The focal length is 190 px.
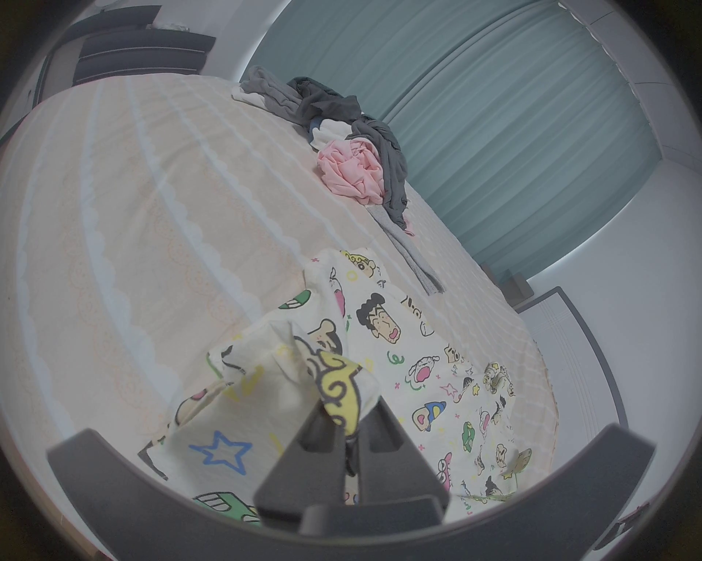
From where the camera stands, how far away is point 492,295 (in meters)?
0.82

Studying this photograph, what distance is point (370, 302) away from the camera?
20.8cm

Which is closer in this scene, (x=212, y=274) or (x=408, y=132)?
(x=212, y=274)

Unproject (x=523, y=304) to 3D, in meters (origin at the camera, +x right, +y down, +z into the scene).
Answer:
(1.330, 0.183, 1.140)

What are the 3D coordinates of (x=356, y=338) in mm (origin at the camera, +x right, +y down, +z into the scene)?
(6, 55, 175)

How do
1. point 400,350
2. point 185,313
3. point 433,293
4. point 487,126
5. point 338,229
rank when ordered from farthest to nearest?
point 487,126, point 433,293, point 338,229, point 400,350, point 185,313

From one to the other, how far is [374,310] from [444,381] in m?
0.14

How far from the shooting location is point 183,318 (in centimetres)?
9.8

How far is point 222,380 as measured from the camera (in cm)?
9.4

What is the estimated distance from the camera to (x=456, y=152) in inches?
41.33

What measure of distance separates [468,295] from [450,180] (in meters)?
1.03

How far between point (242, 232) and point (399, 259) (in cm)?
27.0

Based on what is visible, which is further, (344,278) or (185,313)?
(344,278)

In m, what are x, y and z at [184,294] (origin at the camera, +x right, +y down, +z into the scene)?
(-0.115, 0.010, 0.105)

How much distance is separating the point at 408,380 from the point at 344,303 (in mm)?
109

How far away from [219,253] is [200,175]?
0.362 ft

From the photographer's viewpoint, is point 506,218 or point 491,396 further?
point 506,218

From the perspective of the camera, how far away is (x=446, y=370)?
8.88 inches

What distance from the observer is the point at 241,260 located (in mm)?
148

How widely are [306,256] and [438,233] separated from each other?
0.72m

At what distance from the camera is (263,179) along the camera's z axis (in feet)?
0.73

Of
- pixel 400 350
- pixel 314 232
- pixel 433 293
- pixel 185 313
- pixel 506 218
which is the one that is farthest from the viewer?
pixel 506 218

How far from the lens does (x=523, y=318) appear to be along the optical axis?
1063mm
